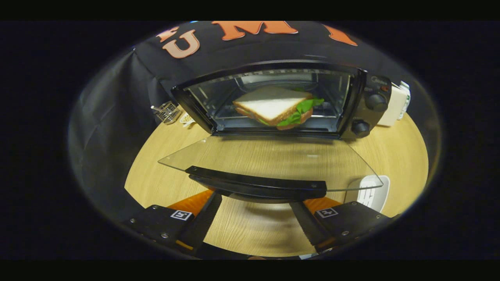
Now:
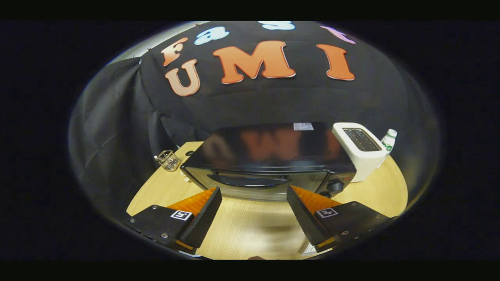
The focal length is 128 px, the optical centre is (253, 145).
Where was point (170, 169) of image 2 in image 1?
[170, 121]
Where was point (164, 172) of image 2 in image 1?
[164, 127]
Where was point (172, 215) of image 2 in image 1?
on the gripper
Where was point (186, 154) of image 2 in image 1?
hidden
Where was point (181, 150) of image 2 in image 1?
hidden
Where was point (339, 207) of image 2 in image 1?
on the gripper
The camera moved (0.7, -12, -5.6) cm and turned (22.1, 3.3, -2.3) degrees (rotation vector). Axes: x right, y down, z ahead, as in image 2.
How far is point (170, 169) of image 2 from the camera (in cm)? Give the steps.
Same point in image 1: (170, 121)
Lens distortion: too large to triangulate
Estimated depth ≈ 65.5 cm
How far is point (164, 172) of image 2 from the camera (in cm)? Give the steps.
Same point in image 1: (164, 127)
Lens distortion: too large to triangulate
Estimated depth ≈ 66.9 cm
